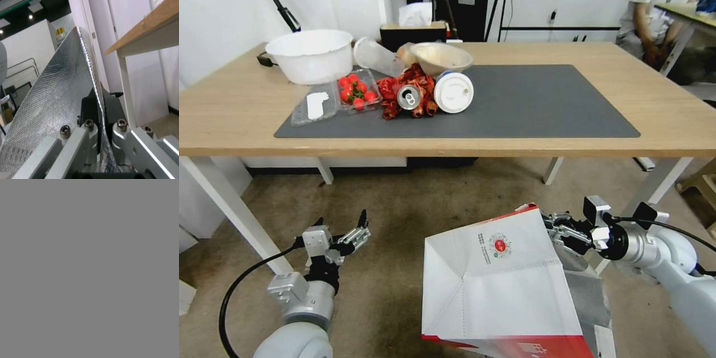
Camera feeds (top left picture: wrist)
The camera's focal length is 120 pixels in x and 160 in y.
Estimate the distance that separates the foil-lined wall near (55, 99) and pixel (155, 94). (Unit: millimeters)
1405 millimeters
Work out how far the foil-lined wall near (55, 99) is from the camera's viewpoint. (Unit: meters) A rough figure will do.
0.17 meters
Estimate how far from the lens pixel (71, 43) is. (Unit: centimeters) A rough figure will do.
15 centimeters
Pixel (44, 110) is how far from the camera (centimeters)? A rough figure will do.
17 centimeters
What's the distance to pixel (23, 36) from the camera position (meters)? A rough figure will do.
2.77 meters
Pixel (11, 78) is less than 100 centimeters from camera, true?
no
